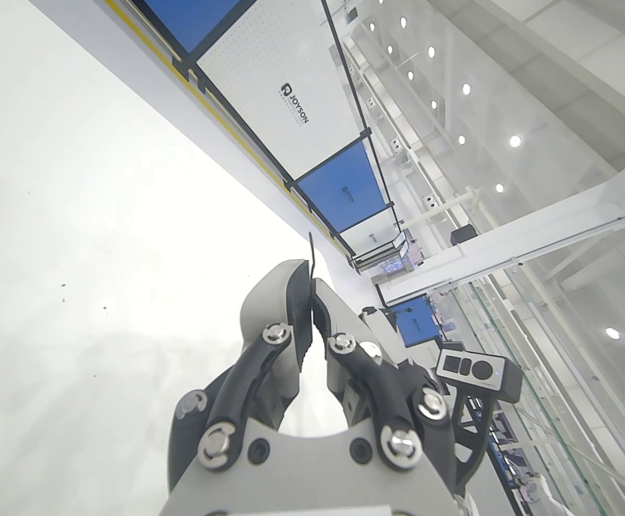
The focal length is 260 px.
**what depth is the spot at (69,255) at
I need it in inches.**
7.0

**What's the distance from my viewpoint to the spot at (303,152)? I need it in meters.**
2.472

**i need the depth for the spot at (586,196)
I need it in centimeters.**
311.8

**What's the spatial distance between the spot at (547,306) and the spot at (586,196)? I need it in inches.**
82.0

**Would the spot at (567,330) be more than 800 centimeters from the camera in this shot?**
Nope

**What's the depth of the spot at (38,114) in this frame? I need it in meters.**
0.204

